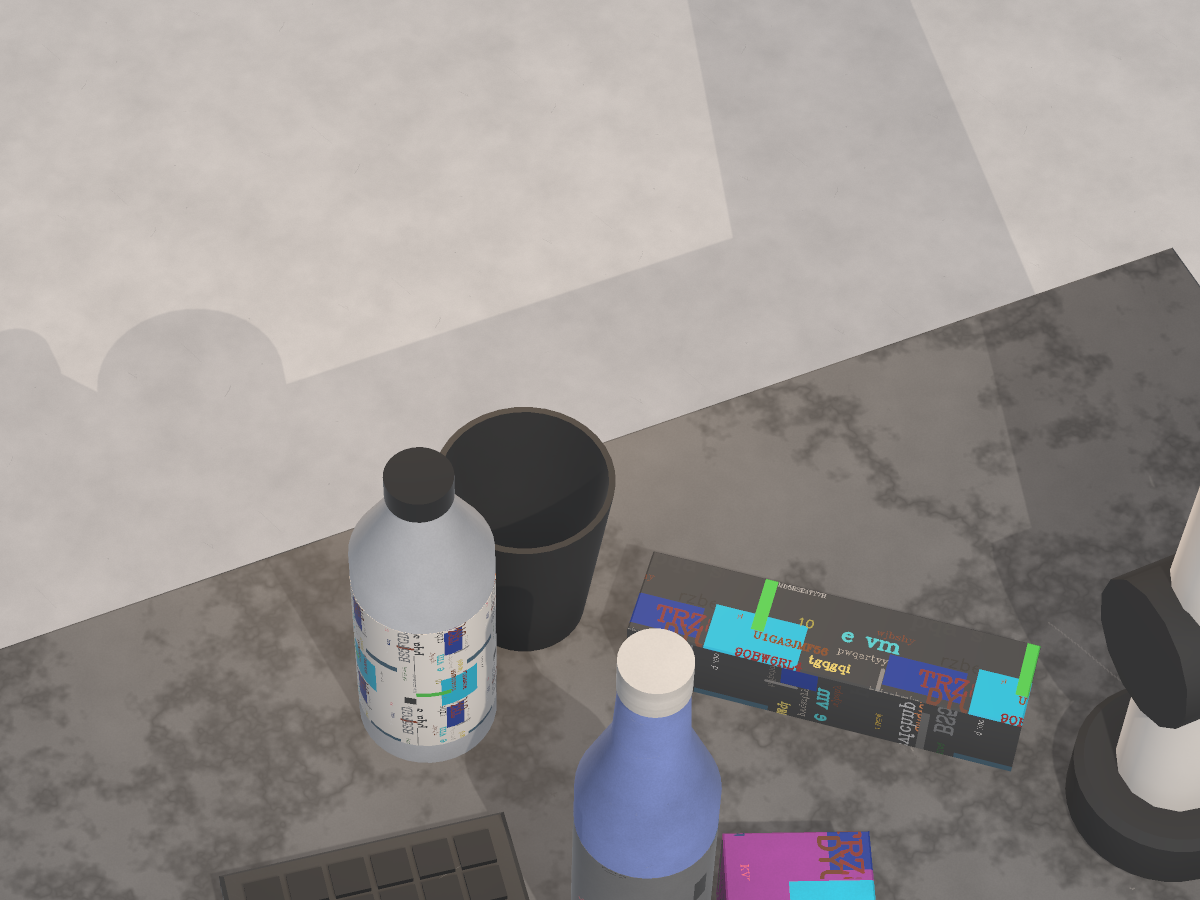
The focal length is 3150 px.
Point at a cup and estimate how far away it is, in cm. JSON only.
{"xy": [536, 505], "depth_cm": 148.9}
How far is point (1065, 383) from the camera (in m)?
1.586
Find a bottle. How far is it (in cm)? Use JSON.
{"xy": [424, 613], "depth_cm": 134.7}
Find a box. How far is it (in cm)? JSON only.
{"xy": [843, 660], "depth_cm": 143.6}
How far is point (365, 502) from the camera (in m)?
2.284
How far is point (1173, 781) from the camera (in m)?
1.380
